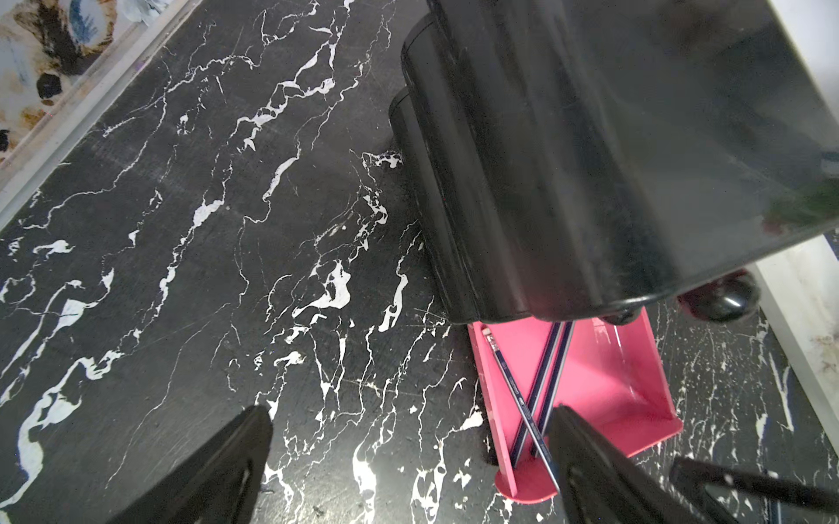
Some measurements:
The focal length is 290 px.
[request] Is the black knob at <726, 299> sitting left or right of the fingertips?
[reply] right
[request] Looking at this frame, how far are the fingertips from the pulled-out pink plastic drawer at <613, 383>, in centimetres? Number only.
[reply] 28.4
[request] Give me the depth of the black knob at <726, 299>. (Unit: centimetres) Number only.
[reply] 14.0
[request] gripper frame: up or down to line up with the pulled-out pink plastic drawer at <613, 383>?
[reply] down
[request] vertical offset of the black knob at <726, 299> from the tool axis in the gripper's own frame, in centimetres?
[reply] up: 0.8
